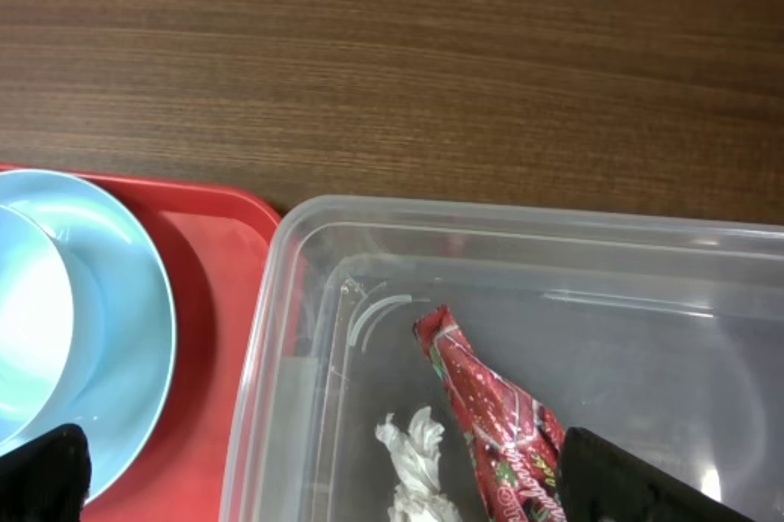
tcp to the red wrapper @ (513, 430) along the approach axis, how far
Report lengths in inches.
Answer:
3.7 inches.
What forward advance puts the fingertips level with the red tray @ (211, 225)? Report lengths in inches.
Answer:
7.1 inches.
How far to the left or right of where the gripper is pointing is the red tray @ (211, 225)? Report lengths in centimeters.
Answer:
6.1 centimeters to the left.
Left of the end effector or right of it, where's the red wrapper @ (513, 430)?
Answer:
Right.
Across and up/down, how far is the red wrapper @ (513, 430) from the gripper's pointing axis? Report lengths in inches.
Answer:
3.3 inches to the right, 3.2 inches down.
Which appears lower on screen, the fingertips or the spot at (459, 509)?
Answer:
The spot at (459, 509).
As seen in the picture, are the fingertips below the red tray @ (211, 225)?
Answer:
Yes.
